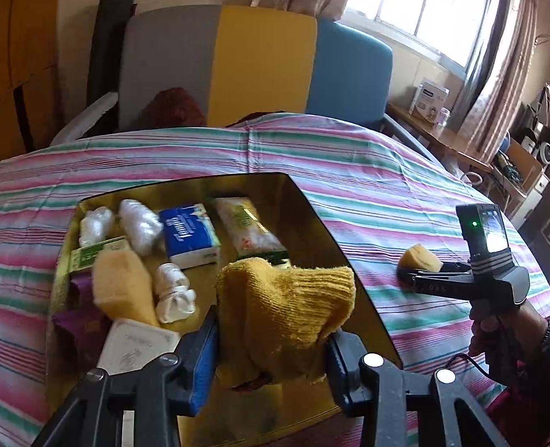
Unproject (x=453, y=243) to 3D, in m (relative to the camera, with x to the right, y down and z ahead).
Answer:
(0.349, 0.032, 0.409)

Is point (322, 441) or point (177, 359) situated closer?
point (177, 359)

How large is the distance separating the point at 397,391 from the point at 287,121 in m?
0.570

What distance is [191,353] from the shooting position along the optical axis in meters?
0.074

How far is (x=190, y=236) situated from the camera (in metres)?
0.247

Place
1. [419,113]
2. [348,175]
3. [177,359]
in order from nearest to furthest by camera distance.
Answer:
[177,359], [348,175], [419,113]

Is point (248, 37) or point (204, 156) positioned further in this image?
point (248, 37)

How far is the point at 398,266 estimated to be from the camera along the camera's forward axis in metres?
0.320

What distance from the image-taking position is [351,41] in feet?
2.655

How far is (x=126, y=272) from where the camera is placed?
170mm

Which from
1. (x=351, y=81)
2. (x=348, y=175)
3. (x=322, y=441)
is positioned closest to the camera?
(x=322, y=441)

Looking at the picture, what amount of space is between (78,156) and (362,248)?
1.790 ft

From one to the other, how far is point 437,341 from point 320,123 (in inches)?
19.45

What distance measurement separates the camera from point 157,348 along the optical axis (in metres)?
0.146

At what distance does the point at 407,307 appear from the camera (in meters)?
0.274

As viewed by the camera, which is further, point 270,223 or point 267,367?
point 270,223

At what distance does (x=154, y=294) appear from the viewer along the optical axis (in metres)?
0.209

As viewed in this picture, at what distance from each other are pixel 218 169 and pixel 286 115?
0.895ft

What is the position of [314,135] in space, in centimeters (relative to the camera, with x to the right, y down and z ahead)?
(8.3, -18.7, 51.3)

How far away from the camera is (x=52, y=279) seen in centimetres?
20.9

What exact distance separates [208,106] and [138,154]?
22.45 inches

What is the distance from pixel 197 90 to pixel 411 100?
3.997 ft

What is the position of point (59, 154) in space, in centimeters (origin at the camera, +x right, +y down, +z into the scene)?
(-45.6, -16.1, 38.6)
